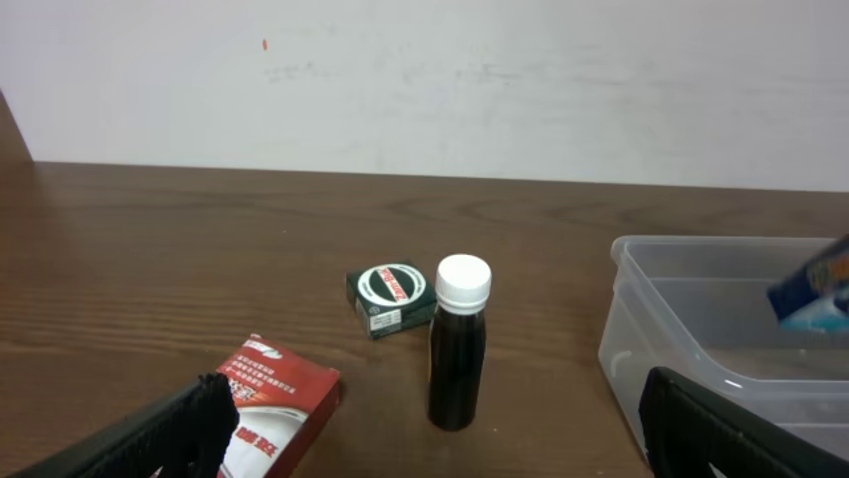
### Does the small green box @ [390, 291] appear on the right-hand side relative to the gripper?
nope

### gripper to the bottle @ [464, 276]: go left or go right?
right

### Along the tool's pointing axis, how far past the tip is the bottle?
0.127 m

